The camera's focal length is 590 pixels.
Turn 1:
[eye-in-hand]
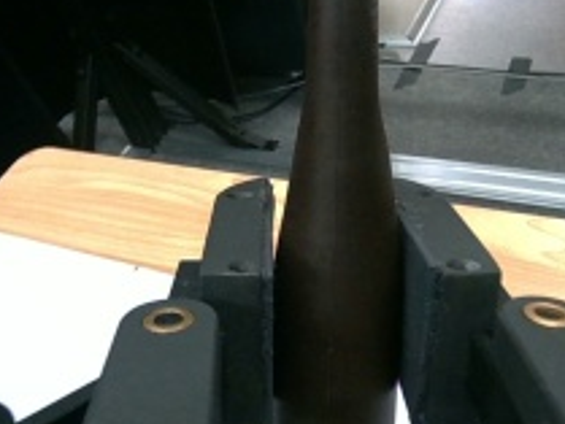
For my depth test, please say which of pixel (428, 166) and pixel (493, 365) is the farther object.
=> Pixel (428, 166) is the farther one.
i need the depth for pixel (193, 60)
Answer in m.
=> 1.350 m or so.
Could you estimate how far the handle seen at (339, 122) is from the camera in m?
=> It's about 0.089 m away.
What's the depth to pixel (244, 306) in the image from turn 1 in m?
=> Its depth is about 0.080 m.
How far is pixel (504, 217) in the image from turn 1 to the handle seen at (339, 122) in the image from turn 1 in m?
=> It comes to 0.277 m.
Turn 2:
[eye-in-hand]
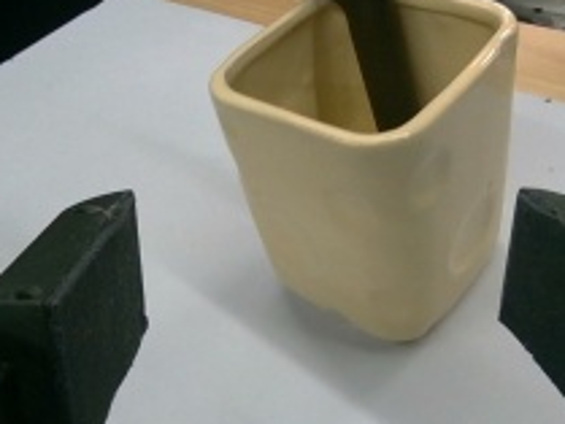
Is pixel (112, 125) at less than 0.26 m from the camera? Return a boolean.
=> false
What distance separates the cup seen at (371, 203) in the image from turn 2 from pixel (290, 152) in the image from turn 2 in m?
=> It's about 0.030 m.
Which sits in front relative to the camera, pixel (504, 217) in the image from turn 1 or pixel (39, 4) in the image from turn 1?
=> Pixel (504, 217) in the image from turn 1 is the nearer one.
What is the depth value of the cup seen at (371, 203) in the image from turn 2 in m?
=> About 0.177 m.
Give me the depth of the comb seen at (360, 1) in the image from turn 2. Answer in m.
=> It's 0.210 m away.
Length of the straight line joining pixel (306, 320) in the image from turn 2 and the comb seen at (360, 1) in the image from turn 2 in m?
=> Roughly 0.131 m in a straight line.
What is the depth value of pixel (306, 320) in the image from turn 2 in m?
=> Maybe 0.257 m.
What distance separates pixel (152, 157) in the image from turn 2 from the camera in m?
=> It's about 0.363 m away.
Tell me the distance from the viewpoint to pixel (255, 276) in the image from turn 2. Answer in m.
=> 0.280 m or so.
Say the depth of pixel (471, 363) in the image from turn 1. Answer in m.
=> 0.080 m or so.
